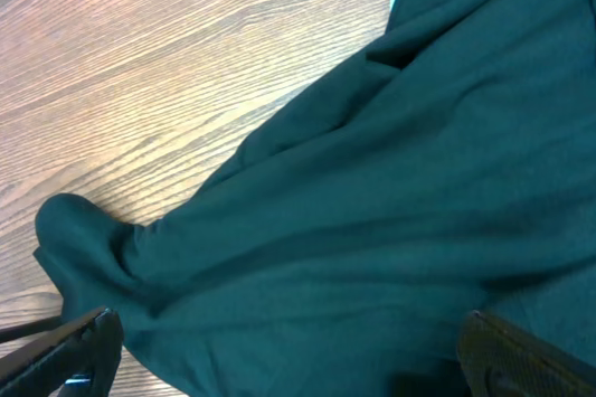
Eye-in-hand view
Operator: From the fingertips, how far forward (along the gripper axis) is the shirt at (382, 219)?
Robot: 16 cm
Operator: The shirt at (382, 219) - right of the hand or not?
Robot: yes
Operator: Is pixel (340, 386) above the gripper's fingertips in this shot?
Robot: no
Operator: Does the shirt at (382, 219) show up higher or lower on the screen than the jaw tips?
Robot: higher
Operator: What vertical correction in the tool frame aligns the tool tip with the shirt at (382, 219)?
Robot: down 6 cm
